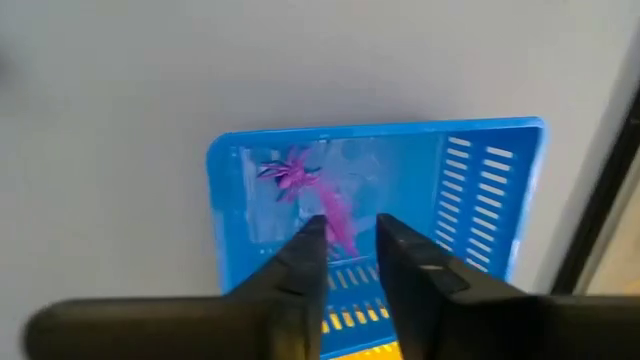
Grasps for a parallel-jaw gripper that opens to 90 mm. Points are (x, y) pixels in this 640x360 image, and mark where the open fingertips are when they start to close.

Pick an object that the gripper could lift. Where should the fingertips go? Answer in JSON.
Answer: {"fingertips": [[373, 143], [377, 87]]}

